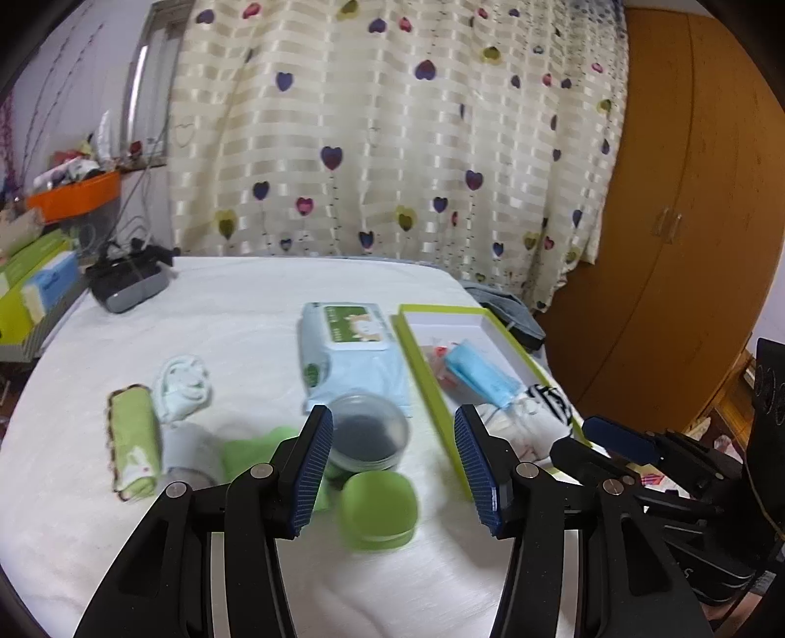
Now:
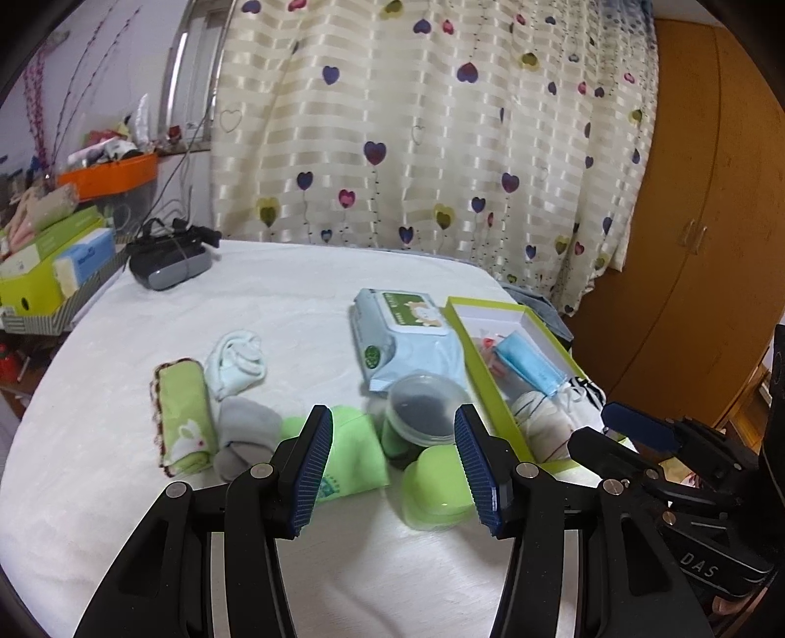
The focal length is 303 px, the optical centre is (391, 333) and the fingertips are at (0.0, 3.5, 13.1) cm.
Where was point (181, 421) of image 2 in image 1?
[130, 447]
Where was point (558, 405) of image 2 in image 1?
[513, 417]
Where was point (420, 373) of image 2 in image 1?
[355, 392]
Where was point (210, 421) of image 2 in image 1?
[155, 447]
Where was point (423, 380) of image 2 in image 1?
[357, 400]
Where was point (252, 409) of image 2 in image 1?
[197, 433]
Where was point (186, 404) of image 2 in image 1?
[134, 430]
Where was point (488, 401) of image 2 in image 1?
[437, 415]
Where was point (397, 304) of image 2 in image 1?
[338, 318]
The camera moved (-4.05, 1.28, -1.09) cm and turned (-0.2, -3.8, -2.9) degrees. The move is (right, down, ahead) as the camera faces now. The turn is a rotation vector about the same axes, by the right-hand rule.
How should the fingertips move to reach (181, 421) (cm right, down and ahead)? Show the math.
Match in image 1: (130, 447)
Lens distortion: too large to triangulate
Depth ≈ 18.4 cm
Right of the camera ≈ -16.1 cm
Down from the camera ≈ 6.7 cm
From the fingertips = (right, down, depth) - fingertips = (-16.1, 6.7, 18.4) - (0.0, 3.5, 13.1) = (-16.1, 3.2, 5.3) cm
Is that point where the fingertips would close? no
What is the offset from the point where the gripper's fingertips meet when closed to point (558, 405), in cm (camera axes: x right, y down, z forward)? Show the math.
Match in image 1: (513, 417)
Lens distortion: too large to triangulate
Depth ≈ 26.9 cm
Right of the camera ≈ 16.9 cm
Down from the camera ≈ 7.3 cm
From the fingertips = (right, down, depth) - fingertips = (16.9, 7.3, 26.9) - (0.0, 3.5, 13.1) = (16.9, 3.8, 13.8) cm
Is that point where the fingertips would close? no
